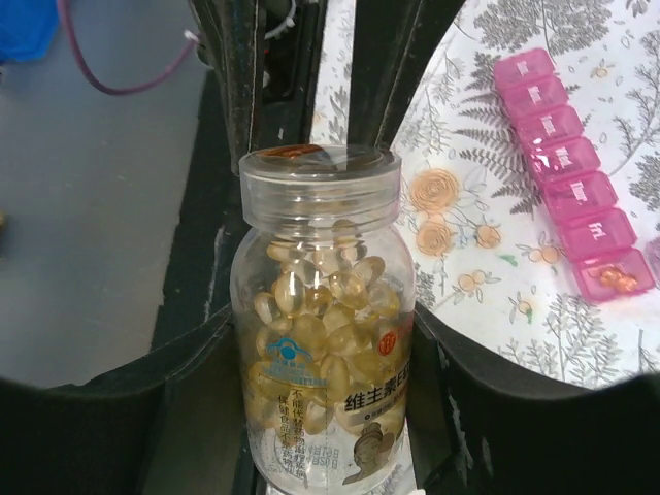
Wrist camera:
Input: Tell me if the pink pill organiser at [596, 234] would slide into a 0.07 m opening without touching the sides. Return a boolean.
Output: True
